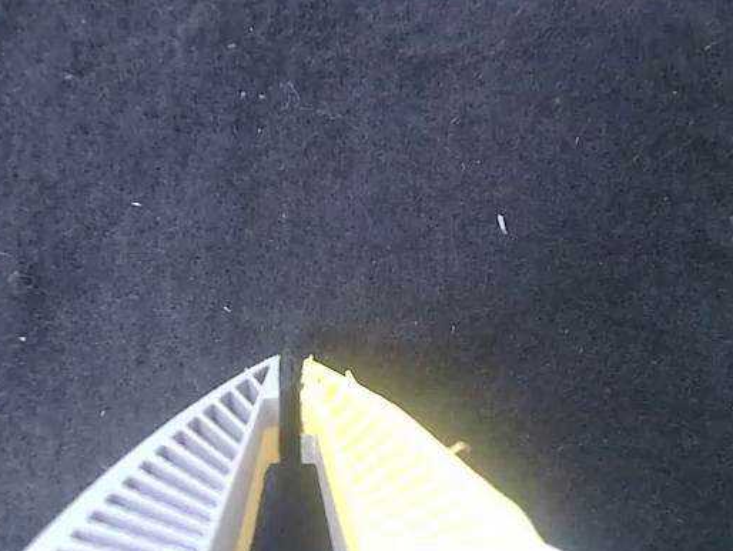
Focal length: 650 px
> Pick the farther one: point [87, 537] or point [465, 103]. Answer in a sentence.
I'd go with point [465, 103].
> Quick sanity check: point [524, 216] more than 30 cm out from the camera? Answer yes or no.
no
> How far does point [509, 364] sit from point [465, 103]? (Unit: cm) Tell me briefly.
Approximately 5.7 cm.
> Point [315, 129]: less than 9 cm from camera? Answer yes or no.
no
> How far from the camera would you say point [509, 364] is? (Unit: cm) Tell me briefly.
Depth: 13.8 cm.
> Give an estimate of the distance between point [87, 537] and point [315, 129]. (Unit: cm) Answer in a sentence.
That's roughly 9.2 cm.
